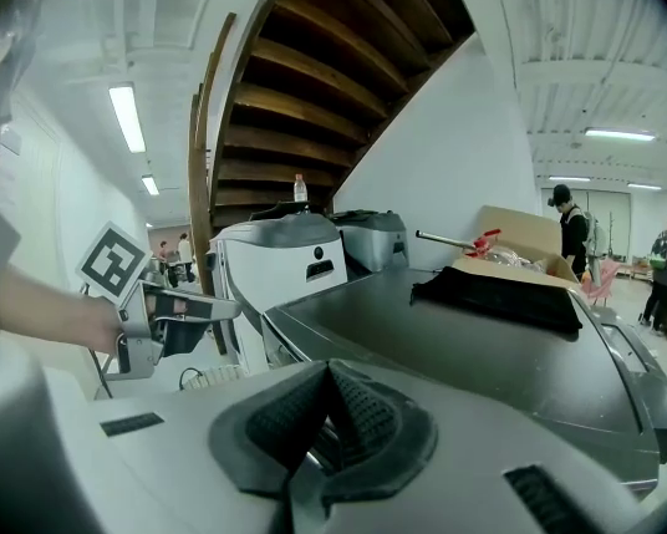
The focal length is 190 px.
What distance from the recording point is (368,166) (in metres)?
1.599

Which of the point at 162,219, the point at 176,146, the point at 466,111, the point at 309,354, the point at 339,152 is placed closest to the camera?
the point at 309,354

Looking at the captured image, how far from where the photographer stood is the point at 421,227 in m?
1.450

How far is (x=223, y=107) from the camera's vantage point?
748 millimetres

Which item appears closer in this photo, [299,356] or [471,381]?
[471,381]

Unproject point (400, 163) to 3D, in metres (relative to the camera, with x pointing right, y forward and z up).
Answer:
(0.554, 1.406, 0.860)

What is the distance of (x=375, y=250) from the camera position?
1.175 metres

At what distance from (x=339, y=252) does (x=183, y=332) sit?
722 mm

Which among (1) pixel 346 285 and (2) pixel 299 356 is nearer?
(2) pixel 299 356

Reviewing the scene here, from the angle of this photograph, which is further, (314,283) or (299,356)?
(314,283)

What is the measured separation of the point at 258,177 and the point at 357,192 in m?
0.932

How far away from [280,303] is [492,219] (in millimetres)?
1370

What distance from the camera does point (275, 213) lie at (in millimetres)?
750

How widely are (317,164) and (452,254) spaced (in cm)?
137.4

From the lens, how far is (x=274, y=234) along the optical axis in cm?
64.8

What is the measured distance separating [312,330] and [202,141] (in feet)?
5.786

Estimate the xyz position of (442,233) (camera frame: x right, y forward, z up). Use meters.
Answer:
(0.854, 1.347, 0.264)

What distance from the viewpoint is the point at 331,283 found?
0.822m

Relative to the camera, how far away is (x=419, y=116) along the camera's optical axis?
116.2 centimetres

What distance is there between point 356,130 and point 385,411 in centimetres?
179.2

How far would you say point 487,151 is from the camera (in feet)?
3.140

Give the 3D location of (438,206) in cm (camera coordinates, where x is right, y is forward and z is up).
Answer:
(81.2, 130.9, 47.2)

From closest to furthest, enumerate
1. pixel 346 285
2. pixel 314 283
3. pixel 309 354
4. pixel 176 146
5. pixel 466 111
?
pixel 309 354 < pixel 346 285 < pixel 314 283 < pixel 466 111 < pixel 176 146
